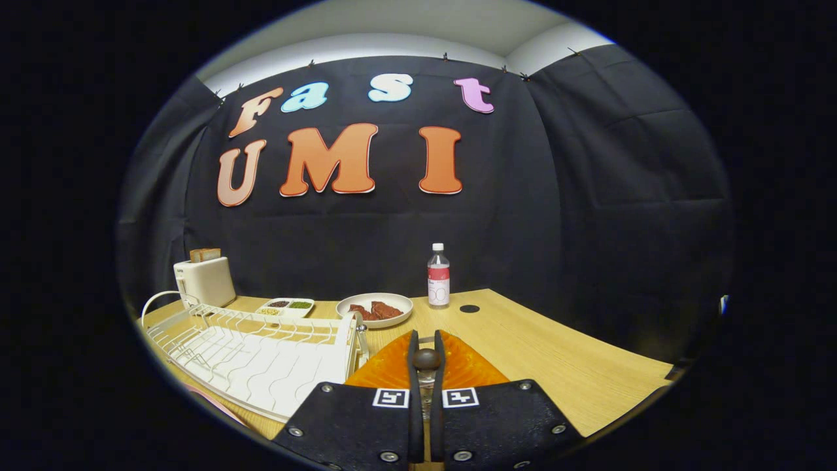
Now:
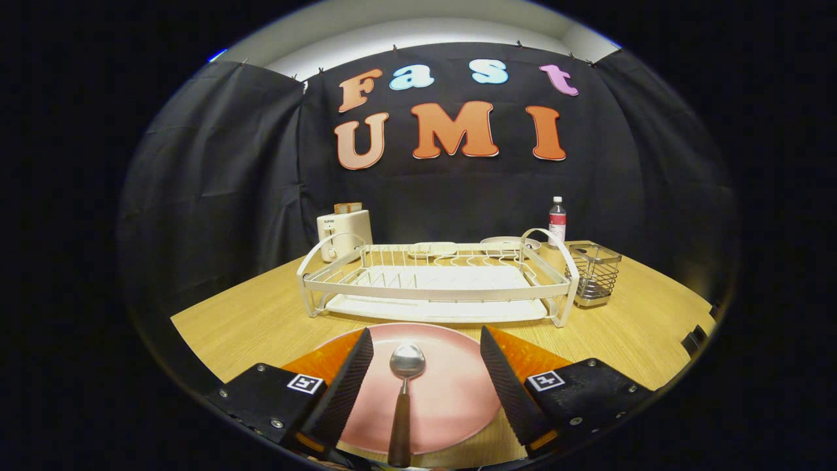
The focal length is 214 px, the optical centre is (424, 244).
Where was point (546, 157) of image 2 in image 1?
[436, 190]
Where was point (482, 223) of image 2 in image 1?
[354, 275]
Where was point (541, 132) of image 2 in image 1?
[433, 159]
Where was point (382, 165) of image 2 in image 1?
[251, 202]
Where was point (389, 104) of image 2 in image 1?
[272, 129]
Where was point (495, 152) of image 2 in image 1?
[371, 187]
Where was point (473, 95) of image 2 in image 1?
[360, 117]
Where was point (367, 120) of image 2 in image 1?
[247, 148]
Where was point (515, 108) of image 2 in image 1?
[407, 130]
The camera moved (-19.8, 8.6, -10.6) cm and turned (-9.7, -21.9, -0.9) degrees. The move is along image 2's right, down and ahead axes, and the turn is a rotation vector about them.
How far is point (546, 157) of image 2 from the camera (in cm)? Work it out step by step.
Match in image 1: (436, 190)
Lens distortion: too large to triangulate
Depth ≈ 68.9 cm
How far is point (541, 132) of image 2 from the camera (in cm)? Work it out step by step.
Match in image 1: (433, 159)
Lens distortion: too large to triangulate
Depth ≈ 66.5 cm
